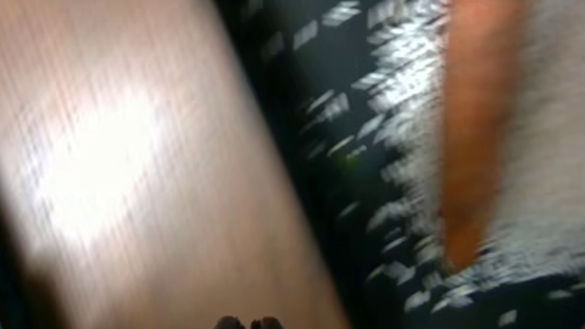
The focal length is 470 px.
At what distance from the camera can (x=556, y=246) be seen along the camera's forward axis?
0.20 m

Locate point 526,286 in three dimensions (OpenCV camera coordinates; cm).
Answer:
(9.5, 5.0, 20.0)

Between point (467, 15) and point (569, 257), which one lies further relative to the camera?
point (569, 257)

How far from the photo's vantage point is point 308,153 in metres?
0.19

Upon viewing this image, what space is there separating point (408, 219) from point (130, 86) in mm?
125

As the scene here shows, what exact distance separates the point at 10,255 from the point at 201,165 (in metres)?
0.10

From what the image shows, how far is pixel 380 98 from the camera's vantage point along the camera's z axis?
0.18 metres

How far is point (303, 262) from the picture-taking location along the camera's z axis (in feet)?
0.65

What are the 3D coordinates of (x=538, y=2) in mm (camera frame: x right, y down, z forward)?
(87, -58, 177)

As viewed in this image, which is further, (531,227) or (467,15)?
(531,227)

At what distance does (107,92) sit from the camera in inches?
7.27

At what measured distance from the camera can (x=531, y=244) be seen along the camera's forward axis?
19.6 cm

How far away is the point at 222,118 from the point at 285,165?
32 mm

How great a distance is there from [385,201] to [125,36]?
4.86 inches

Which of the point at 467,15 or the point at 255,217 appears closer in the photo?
the point at 467,15

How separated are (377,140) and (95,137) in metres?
0.12

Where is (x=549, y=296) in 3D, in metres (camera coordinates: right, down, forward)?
(0.105, 0.054, 0.201)

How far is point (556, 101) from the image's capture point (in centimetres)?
18.4

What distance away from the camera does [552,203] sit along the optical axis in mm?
192

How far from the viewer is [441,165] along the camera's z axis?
181 mm

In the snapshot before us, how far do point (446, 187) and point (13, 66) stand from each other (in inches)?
7.04
